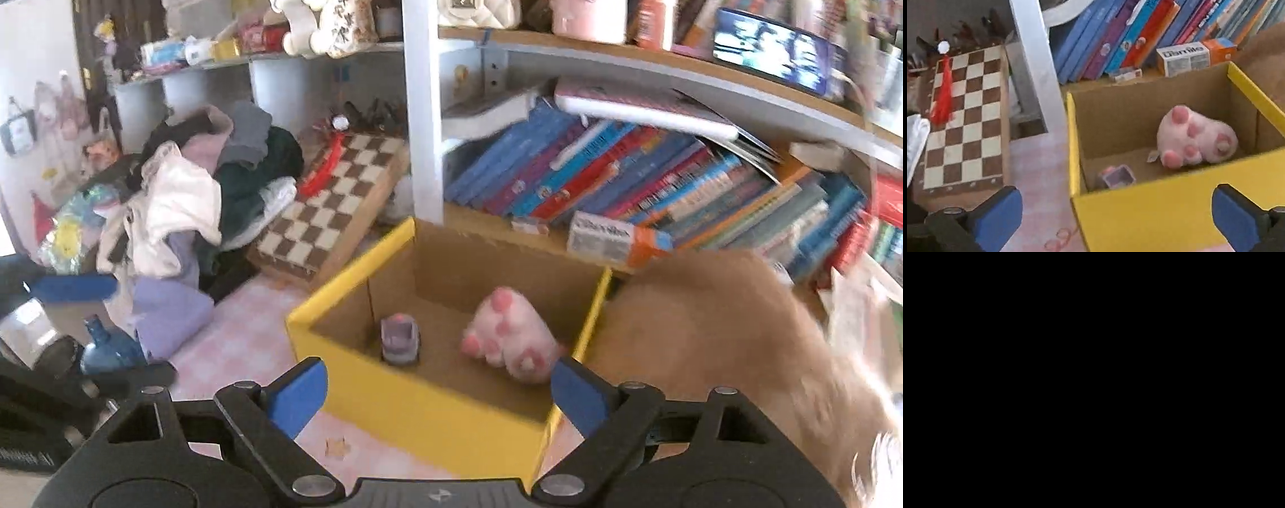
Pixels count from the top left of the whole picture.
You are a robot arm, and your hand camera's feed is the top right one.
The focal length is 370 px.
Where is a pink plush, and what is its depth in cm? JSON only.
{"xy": [1194, 137], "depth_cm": 46.8}
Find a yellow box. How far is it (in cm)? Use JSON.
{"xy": [1182, 213], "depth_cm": 34.4}
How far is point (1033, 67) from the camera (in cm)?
58.8
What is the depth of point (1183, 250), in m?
0.38
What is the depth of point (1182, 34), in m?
0.70
